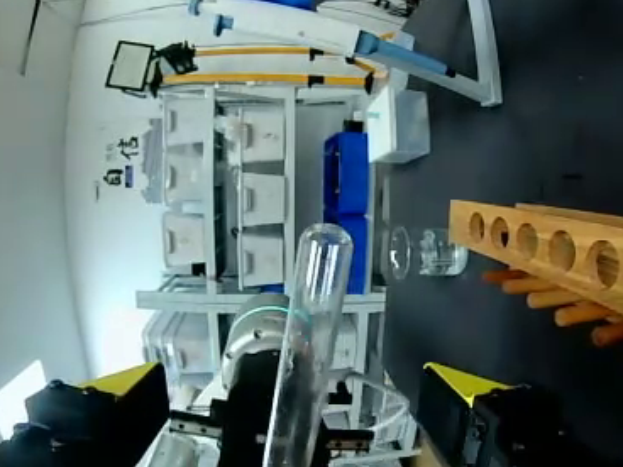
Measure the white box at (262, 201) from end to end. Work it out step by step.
True span ≈ 24.3 cm
Endpoints: (262, 175), (262, 224)
Apparent span = 224 − 175 = 49 px
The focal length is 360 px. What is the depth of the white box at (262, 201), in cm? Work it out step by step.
Distance = focal length × true span / apparent span = 360 × 24.3 / 49 = 178.5 cm
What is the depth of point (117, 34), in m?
2.12
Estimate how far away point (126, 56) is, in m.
1.45
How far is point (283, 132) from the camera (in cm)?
174.3
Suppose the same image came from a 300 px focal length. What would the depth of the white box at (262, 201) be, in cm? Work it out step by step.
Distance = focal length × true span / apparent span = 300 × 24.3 / 49 = 148.8 cm
